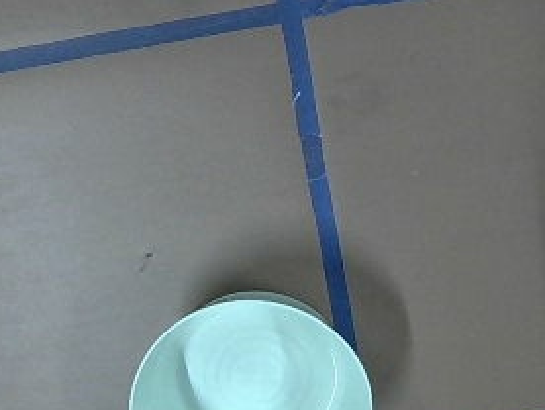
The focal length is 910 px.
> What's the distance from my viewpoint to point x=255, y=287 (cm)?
approx. 47.1 cm
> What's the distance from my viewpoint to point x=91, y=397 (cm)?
approx. 49.0 cm
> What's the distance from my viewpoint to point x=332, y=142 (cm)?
approx. 45.0 cm
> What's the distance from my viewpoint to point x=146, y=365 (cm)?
approx. 44.1 cm
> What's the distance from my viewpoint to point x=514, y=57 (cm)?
approx. 43.6 cm
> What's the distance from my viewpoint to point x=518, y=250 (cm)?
approx. 46.0 cm
